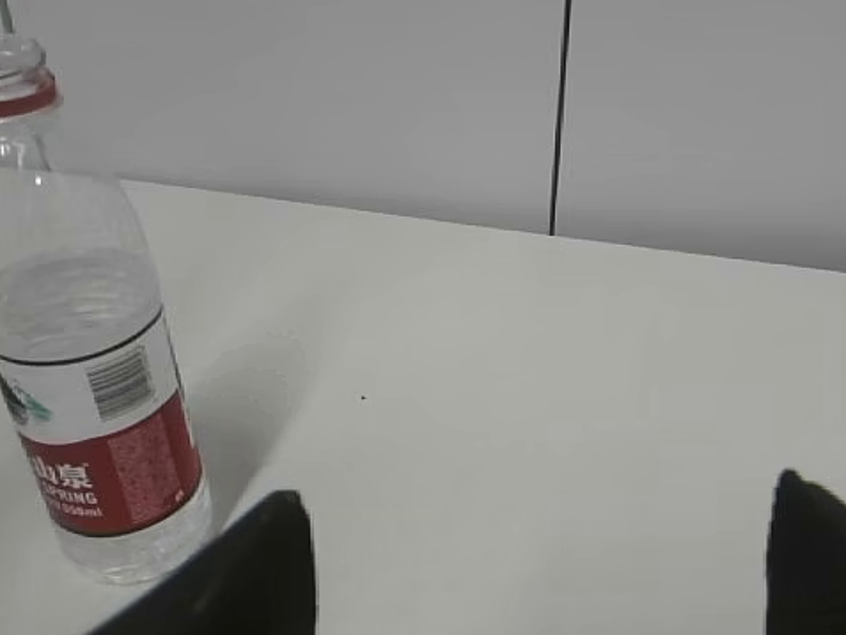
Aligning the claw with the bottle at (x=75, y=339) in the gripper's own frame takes 16 centimeters to the left and 5 centimeters down.
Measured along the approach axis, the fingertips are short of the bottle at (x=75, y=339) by 18 centimeters.
